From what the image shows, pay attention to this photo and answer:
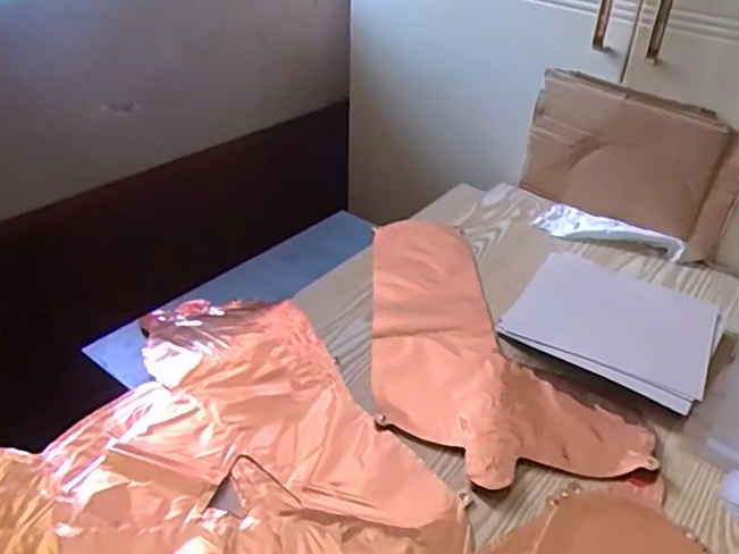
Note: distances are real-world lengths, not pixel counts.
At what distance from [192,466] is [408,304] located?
30.2cm

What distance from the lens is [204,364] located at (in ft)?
2.144

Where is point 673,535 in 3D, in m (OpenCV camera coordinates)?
(0.238, 0.202, 0.500)

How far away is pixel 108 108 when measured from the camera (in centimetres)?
106.8

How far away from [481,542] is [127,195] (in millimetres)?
682

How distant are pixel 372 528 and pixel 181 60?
0.935 m

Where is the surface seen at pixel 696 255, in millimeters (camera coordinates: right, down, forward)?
(428, -27, 836)

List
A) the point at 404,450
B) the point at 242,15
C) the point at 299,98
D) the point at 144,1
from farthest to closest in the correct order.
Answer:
the point at 299,98, the point at 242,15, the point at 144,1, the point at 404,450

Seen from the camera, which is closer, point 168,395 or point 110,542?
point 110,542

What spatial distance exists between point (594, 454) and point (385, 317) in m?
0.263

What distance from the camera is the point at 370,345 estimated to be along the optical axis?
68.1 cm

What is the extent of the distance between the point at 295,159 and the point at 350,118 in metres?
0.128

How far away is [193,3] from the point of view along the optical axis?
1104mm

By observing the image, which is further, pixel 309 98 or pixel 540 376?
pixel 309 98

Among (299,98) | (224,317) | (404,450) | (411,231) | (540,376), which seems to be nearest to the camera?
(404,450)

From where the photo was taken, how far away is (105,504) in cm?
51.2

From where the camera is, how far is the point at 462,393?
0.619 m

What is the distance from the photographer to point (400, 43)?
3.807 feet

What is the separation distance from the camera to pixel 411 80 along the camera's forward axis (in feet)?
3.984

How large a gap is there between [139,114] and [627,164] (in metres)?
0.799

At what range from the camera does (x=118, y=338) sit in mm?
701

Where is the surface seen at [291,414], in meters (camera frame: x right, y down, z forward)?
(-0.072, 0.127, 0.603)
